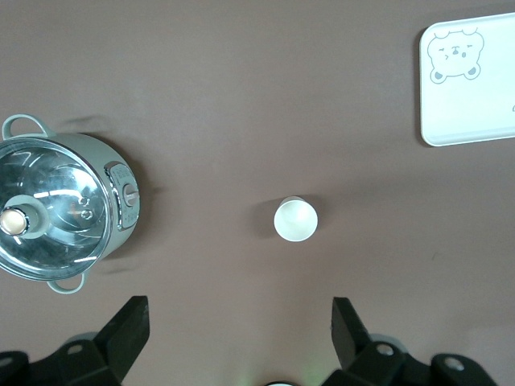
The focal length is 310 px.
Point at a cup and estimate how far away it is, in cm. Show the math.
Pixel: (295, 219)
Endpoints: (277, 208), (313, 232)
Size in the image = √((313 - 277)² + (232 - 208)²) = 43 px
Actual size ≈ 7.7 cm
Distance = focal length · actual size / size in the image = 310 · 7.7 / 43 = 55.5 cm
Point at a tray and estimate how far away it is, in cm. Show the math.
Pixel: (467, 55)
Endpoints: (467, 19), (467, 141)
Size in the image = 141 - 19 = 122 px
Actual size ≈ 22.2 cm
Distance = focal length · actual size / size in the image = 310 · 22.2 / 122 = 56.4 cm
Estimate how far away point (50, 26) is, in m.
0.563
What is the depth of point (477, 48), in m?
0.576
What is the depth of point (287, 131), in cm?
60.3
